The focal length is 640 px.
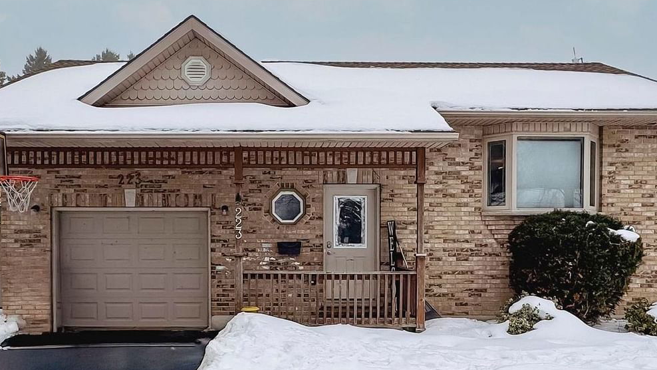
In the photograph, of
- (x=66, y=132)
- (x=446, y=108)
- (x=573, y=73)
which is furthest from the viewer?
(x=573, y=73)

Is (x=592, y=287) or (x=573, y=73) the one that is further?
(x=573, y=73)

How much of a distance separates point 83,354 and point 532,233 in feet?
22.8

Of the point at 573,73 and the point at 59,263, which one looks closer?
the point at 59,263

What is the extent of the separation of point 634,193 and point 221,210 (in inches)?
275

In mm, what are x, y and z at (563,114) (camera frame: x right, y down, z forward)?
(3782, -1140, 10542)

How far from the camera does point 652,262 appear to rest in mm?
11300

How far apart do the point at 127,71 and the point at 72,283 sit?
3.61m

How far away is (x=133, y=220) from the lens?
34.8 feet

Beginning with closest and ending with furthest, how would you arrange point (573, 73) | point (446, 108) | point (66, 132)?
point (66, 132)
point (446, 108)
point (573, 73)

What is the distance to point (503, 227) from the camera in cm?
1112

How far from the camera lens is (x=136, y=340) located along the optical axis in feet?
31.8

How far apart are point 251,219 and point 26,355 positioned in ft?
12.7

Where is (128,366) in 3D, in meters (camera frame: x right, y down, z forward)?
(-2.54, 2.28, 8.16)

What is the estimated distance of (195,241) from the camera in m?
10.7

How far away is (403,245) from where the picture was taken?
11.1 meters

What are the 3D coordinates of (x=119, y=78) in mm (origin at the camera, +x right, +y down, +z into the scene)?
(-3321, -1682, 10015)

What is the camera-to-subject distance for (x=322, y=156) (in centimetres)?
978

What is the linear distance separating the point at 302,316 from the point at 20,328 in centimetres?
443

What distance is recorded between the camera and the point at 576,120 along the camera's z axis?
10723 mm

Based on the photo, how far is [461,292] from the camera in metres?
11.1

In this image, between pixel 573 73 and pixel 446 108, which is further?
pixel 573 73

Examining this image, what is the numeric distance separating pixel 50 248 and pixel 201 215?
2.44 meters
